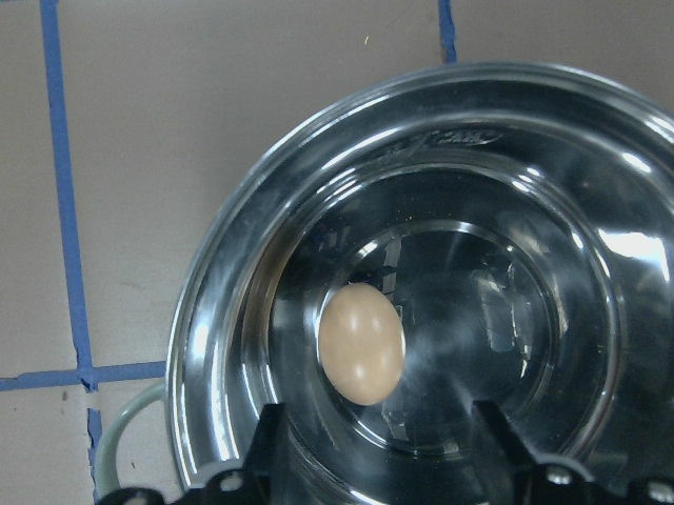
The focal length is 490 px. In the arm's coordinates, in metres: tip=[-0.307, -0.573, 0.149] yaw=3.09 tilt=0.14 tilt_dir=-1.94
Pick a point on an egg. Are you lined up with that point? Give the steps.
Egg: pixel (361, 337)
Where the gripper would land: (358, 372)
Offset right in the image ≈ 0.002 m
Offset up in the image ≈ 0.018 m
Image right, in the arm's axes = (cos(yaw), sin(yaw)) = (cos(3.09), sin(3.09)) = (-0.999, 0.052)
Image up, in the arm's axes = (-sin(yaw), cos(yaw)) = (-0.052, -0.999)
Move = offset right · image right + offset up · image up = 0.002 · (-0.999, 0.052) + 0.018 · (-0.052, -0.999) = (-0.003, -0.018) m
Target = tip + move = (-0.307, -0.573) + (-0.003, -0.018) = (-0.310, -0.591) m
Distance to move = √((-0.003)² + (-0.018)²) = 0.018 m
Lined up (within 0.02 m)? 0.018 < 0.02, so yes
